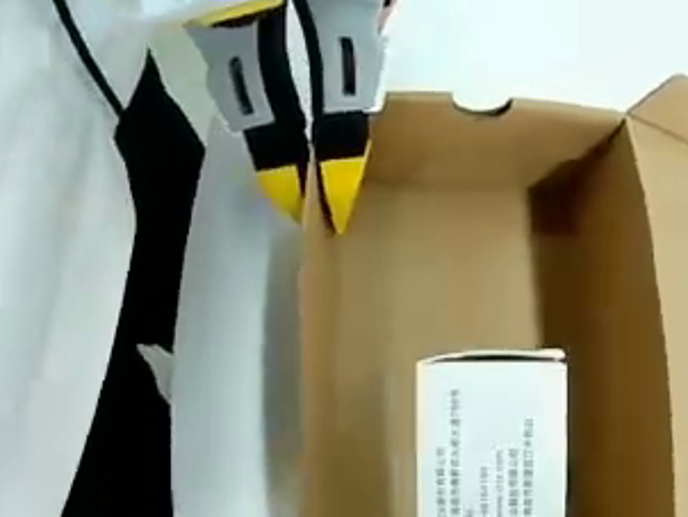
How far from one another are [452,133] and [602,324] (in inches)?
5.17

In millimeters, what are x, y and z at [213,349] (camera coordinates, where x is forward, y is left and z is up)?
(280, 80, -51)

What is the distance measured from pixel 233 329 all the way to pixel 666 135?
0.895 ft

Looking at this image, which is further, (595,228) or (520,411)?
(595,228)

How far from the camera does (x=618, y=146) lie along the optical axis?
0.218 m

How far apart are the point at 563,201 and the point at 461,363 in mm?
245

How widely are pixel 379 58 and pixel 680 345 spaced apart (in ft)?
0.595

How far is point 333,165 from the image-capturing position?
0.714 feet

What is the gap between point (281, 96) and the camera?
8.18 inches

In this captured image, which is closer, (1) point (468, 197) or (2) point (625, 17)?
(1) point (468, 197)

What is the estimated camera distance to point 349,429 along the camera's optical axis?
253 mm

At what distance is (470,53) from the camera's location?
13.75 inches

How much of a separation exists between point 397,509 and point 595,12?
0.450m

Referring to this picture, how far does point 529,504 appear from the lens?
0.074 meters

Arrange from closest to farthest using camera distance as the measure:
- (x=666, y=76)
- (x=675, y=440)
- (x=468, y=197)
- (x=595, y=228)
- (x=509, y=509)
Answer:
(x=509, y=509) < (x=675, y=440) < (x=595, y=228) < (x=468, y=197) < (x=666, y=76)

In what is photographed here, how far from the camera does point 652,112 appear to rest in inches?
8.18

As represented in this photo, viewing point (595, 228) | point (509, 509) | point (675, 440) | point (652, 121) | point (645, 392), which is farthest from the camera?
point (595, 228)

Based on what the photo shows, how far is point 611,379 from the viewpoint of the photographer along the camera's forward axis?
0.213 metres

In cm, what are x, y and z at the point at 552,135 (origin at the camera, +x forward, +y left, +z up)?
(23.2, -10.5, 6.9)

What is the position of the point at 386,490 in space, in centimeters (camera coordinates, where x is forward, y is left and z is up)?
(23.9, -1.9, -12.5)

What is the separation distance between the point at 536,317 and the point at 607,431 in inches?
3.24

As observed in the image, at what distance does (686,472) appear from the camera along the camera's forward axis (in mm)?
155

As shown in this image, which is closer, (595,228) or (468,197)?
(595,228)
